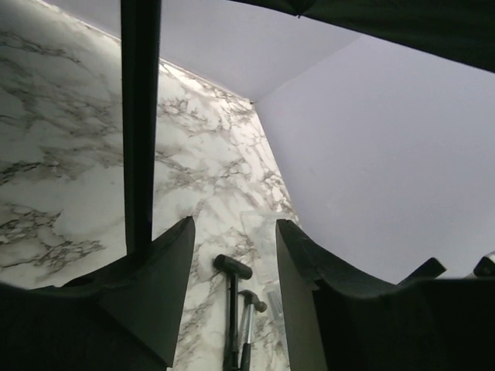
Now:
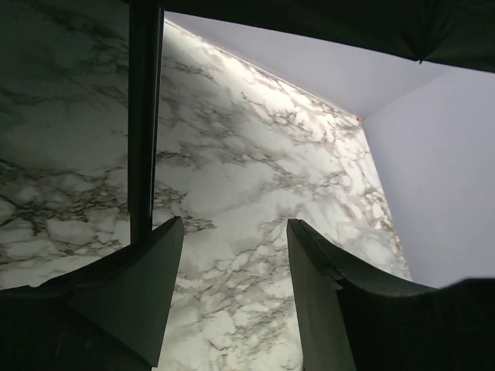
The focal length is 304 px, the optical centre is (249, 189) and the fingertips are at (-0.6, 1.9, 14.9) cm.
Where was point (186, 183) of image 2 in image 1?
[58, 200]
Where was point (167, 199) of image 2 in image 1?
[31, 226]
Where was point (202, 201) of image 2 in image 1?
[82, 219]
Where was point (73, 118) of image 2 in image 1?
out of view
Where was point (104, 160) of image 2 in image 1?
out of view
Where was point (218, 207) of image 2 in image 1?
[105, 222]
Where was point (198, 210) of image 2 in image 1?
[79, 231]
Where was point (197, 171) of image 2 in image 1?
[72, 183]
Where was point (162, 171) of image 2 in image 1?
[19, 190]
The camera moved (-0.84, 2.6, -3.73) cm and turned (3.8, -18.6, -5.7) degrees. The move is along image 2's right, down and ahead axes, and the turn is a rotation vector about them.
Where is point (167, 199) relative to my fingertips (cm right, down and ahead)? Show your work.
Match in image 1: (31, 226)
Lens distortion: small
With the camera's turn undone = (31, 226) rotated by (-3.8, 18.6, 5.7) degrees = (152, 225)
Disparity in y = 225 - 199 = 26 px
Pixels from centre = 225 - 189 = 36 px
Depth = (focal length · move down - pixels from centre · move ahead) / disparity = (304 · 2.6 - 36 · (-3.73)) / 26 = (790.4 - (-134.28)) / 26 = 924.68 / 26 = 35.6 cm
Right of the camera = (x - centre x) · depth / focal length = (167 - 249) · 35.6 / 304 = -9.6 cm
Down from the camera = (y - centre y) · depth / focal length = (199 - 189) · 35.6 / 304 = 1.2 cm
From the fingertips = (right, down, depth) - fingertips = (-9.6, 1.2, 35.6) - (-0.6, 1.9, 14.9) = (-9.0, -0.7, 20.7) cm
Between the fingers? no
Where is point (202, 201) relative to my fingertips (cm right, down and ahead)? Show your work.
Match in image 1: (82, 219)
Lens distortion: small
With the camera's turn undone = (82, 219) rotated by (-3.8, 18.6, 5.7) degrees = (191, 225)
Disparity in y = 225 - 201 = 24 px
Pixels from centre = 225 - 189 = 36 px
Depth = (focal length · move down - pixels from centre · move ahead) / disparity = (304 · 2.6 - 36 · (-3.73)) / 24 = (790.4 - (-134.28)) / 24 = 924.68 / 24 = 38.5 cm
Right of the camera = (x - centre x) · depth / focal length = (202 - 249) · 38.5 / 304 = -6.0 cm
Down from the camera = (y - centre y) · depth / focal length = (201 - 189) · 38.5 / 304 = 1.5 cm
From the fingertips = (right, down, depth) - fingertips = (-6.0, 1.5, 38.5) - (-0.6, 1.9, 14.9) = (-5.4, -0.4, 23.6) cm
Between the fingers? no
